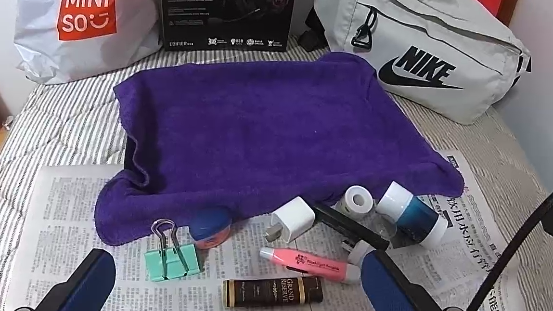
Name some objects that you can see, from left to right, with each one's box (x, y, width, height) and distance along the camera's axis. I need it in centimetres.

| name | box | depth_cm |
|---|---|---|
| purple towel | [95, 52, 368, 194] | 33.2 |
| teal binder clip | [145, 219, 55, 63] | 22.5 |
| blue round container | [189, 207, 43, 43] | 22.9 |
| pink tube | [259, 247, 102, 37] | 23.4 |
| white power adapter | [266, 197, 49, 46] | 24.3 |
| white tape roll | [335, 186, 40, 34] | 26.3 |
| blue white bottle | [377, 182, 71, 68] | 23.8 |

